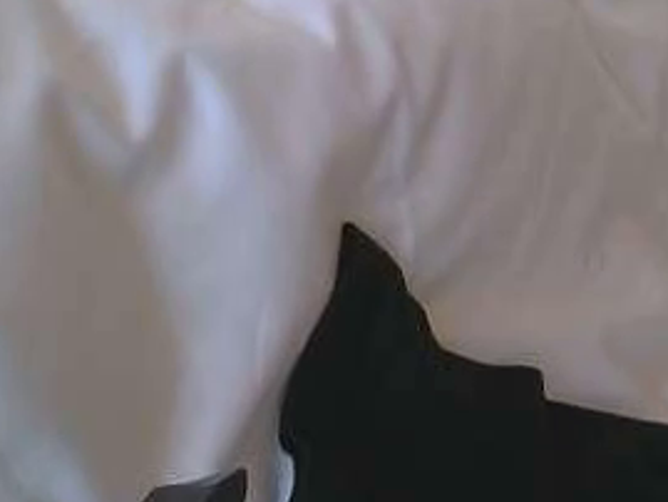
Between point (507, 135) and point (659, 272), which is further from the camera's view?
point (659, 272)

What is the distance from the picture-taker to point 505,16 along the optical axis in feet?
1.261

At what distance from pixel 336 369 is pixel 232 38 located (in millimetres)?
97

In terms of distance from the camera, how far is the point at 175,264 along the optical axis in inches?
9.72

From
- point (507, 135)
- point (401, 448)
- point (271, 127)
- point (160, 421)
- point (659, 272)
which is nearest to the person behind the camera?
point (160, 421)

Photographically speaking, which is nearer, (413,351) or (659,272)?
(413,351)

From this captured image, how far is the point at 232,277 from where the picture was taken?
25.9cm

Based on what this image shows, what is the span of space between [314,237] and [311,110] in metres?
0.036

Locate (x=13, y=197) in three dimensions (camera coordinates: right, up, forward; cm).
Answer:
(-6.5, 1.1, 20.8)

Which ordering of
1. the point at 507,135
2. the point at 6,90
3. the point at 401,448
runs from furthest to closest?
the point at 507,135 → the point at 401,448 → the point at 6,90

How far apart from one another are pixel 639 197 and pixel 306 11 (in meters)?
0.265

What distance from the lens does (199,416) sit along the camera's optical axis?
252 millimetres

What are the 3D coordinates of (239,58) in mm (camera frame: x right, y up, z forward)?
(-25, 52, 268)

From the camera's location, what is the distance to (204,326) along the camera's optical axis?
0.830 feet

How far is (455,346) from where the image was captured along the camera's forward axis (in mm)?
340

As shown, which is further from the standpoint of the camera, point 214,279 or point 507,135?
point 507,135

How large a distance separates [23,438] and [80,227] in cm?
4.8

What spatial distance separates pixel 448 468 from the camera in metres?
0.311

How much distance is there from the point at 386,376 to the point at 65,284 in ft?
0.376

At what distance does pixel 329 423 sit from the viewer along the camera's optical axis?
0.930 feet

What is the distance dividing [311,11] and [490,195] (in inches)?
4.10

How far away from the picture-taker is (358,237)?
0.957 feet

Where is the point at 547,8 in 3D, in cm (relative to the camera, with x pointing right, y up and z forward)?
(9.5, 10.7, 42.9)
